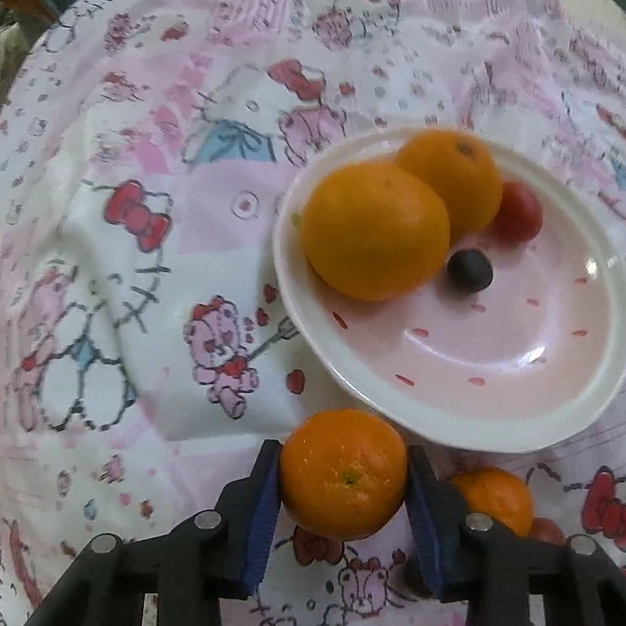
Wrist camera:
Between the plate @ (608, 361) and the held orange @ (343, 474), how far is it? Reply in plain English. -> The distance is about 15.1 cm.
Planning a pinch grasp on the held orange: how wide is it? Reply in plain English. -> roughly 3.8 cm
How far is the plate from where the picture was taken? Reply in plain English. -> 14.9 cm, roughly.
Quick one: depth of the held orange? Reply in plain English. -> Somewhere near 9.6 cm.
